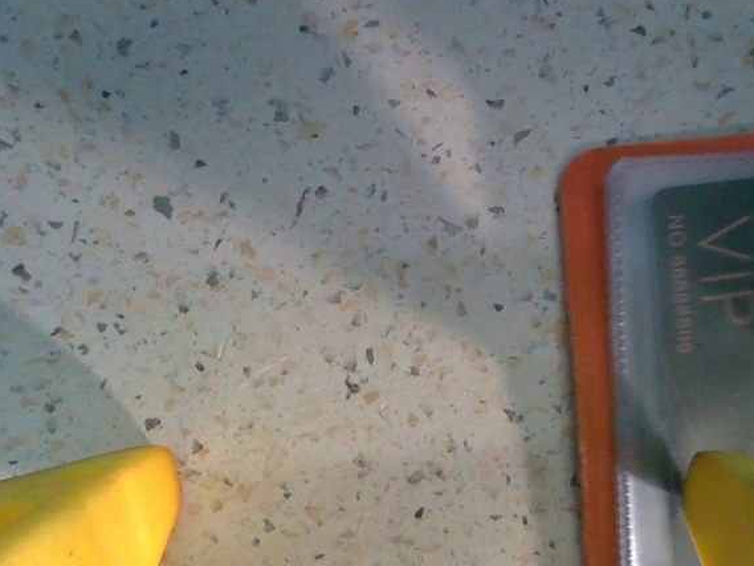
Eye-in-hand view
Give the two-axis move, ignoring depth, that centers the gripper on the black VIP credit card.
Translate 6.1 cm right and 3.4 cm up.
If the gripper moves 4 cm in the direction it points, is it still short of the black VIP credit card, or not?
nope
